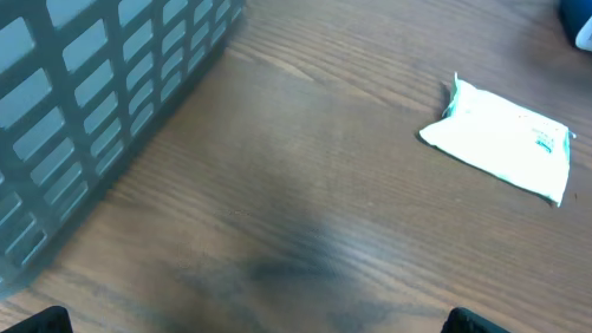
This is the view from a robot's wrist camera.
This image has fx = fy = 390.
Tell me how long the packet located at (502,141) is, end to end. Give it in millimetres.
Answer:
Roughly 116 mm.
